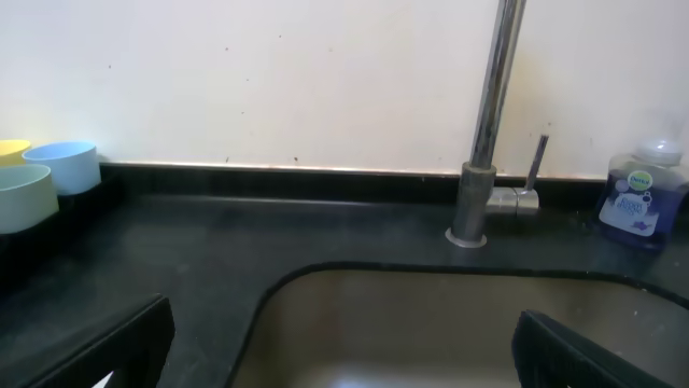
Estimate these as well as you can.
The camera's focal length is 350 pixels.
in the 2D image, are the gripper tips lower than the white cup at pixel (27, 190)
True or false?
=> true
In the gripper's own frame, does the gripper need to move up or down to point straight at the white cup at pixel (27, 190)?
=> down
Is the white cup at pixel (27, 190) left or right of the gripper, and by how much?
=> left by 13.1 inches
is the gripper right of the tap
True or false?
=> false
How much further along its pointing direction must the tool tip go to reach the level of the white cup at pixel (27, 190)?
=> roughly 9.8 inches
